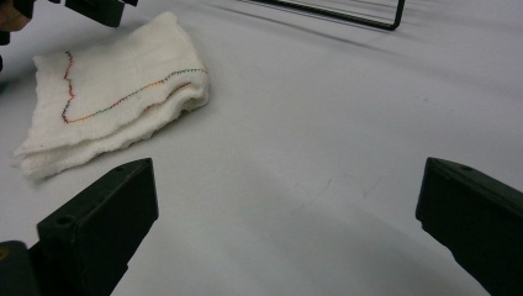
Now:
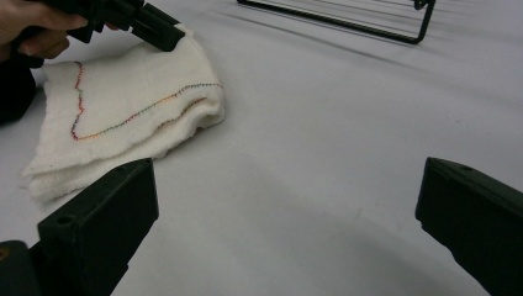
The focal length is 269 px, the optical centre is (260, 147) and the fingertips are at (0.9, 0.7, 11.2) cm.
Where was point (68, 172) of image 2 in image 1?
[58, 151]
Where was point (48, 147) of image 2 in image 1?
[40, 129]
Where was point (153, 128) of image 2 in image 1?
[140, 111]
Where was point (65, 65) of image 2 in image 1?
[56, 57]
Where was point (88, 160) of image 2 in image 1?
[77, 141]
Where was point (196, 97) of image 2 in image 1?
[181, 82]
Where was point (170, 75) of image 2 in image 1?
[157, 62]
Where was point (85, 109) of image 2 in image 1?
[75, 95]
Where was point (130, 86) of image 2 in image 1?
[119, 74]
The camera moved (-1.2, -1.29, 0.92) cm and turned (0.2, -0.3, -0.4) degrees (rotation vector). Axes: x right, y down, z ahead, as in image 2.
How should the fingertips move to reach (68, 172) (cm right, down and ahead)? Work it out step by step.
In image 1: (58, 151)
Lens distortion: small
Without the rotation = (58, 151) rotated by (-0.2, 0.3, 0.4) degrees = (60, 151)
Parallax in y = 151 - 172 = -21 px
Pixels from centre = 151 - 147 = 4 px
Depth = (focal length * move down - pixels from centre * move ahead) / parallax = (269 * (-1.29) - 4 * 0.92) / (-21) = (-347.01 - 3.68) / (-21) = -350.69 / (-21) = 16.7 cm
Right of the camera ≈ -12.1 cm
Down from the camera ≈ 1.5 cm
From the fingertips = (right, down, depth) - fingertips = (-12.1, 1.5, 16.7) - (0.9, 0.7, 11.2) = (-13.0, 0.8, 5.5) cm
Between the fingers? no
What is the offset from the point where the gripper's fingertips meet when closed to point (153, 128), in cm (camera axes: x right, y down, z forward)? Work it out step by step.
In image 1: (140, 111)
Lens distortion: small
Without the rotation = (140, 111) rotated by (-0.2, 0.3, 0.4) degrees = (142, 111)
Parallax in y = 111 - 128 = -17 px
Pixels from centre = 111 - 147 = -36 px
Depth = (focal length * move down - pixels from centre * move ahead) / parallax = (269 * (-1.29) - (-36) * 0.92) / (-17) = (-347.01 - (-33.12)) / (-17) = -313.89 / (-17) = 18.5 cm
Right of the camera = (x - centre x) * depth / focal length = (153 - 260) * 18.5 / 269 = -7.4 cm
Down from the camera = (y - centre y) * depth / focal length = (128 - 147) * 18.5 / 269 = -1.3 cm
From the fingertips = (right, down, depth) - fingertips = (-7.4, -1.3, 18.5) - (0.9, 0.7, 11.2) = (-8.3, -2.0, 7.3) cm
Between the fingers? no
